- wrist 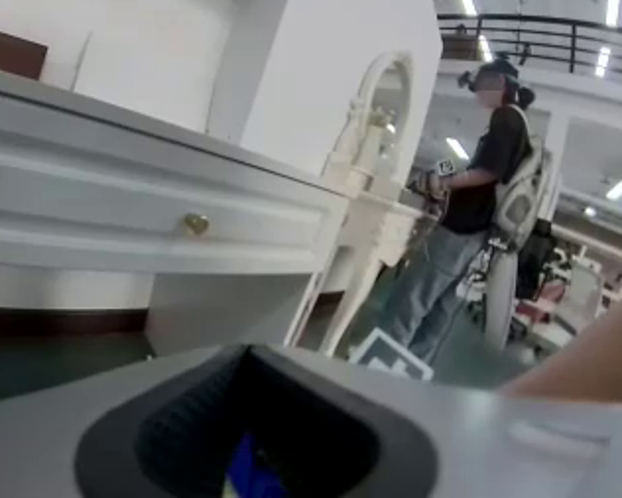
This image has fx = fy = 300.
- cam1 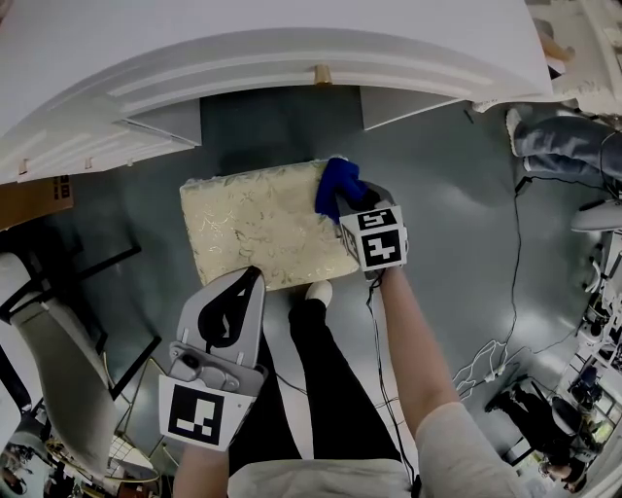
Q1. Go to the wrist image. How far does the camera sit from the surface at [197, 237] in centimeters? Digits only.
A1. 32.4

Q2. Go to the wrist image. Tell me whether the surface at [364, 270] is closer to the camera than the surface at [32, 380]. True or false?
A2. false

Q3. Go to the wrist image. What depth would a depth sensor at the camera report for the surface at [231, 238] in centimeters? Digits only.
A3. 36.4

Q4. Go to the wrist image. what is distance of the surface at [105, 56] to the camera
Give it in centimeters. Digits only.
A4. 53.6

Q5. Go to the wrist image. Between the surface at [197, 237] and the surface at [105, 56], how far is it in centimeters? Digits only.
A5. 65.7

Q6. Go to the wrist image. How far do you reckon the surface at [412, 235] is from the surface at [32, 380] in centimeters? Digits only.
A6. 146.1

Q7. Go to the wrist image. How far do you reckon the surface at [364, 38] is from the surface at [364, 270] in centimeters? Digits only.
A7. 112.7

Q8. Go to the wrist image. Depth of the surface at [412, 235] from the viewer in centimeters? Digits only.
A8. 130.6

